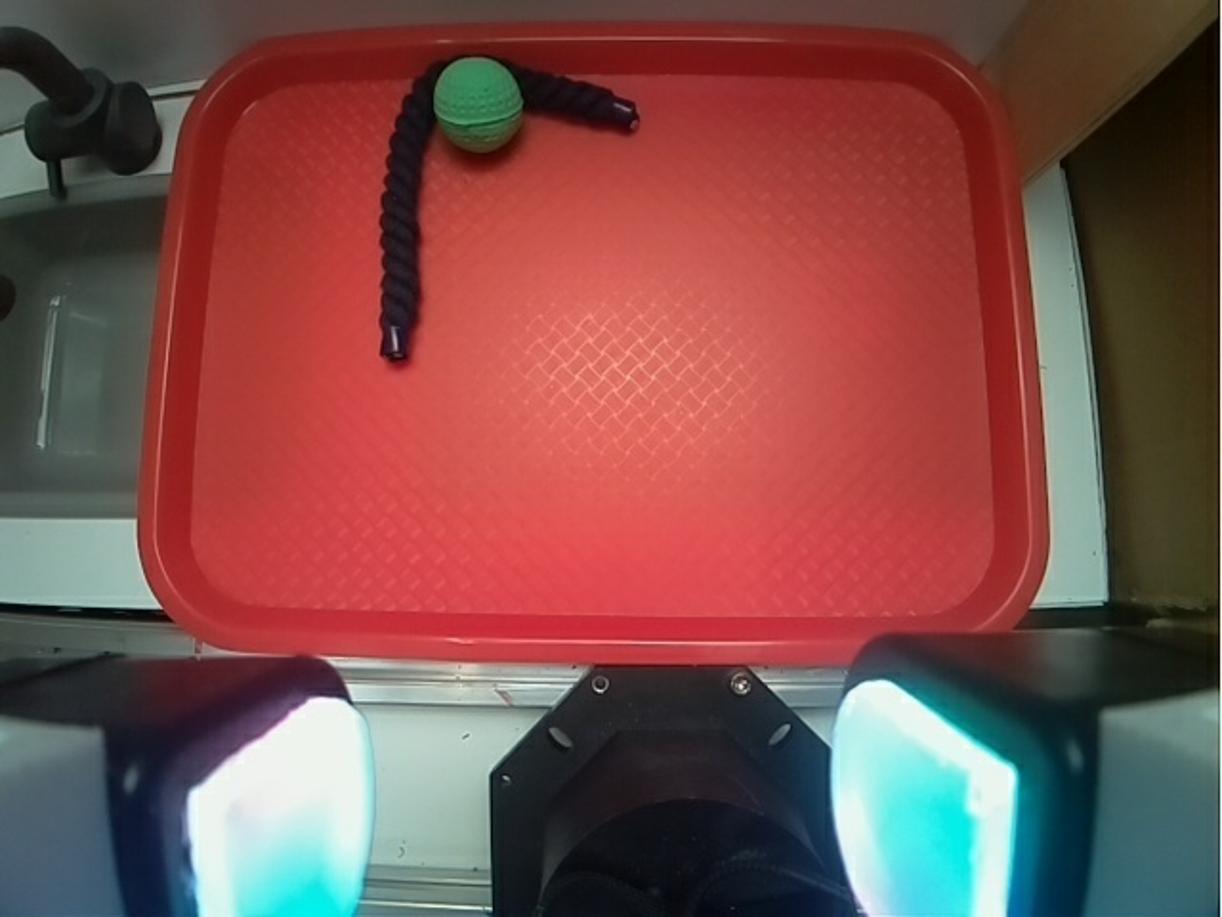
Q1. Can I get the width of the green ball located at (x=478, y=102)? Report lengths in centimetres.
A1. 4.4 cm

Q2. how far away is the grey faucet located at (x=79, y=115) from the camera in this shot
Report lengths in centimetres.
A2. 29.3 cm

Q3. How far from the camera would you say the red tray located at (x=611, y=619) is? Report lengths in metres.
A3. 0.291 m

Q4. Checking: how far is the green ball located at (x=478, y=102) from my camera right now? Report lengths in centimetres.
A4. 30.0 cm

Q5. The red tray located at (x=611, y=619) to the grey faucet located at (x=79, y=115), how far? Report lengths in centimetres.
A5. 37.1 cm

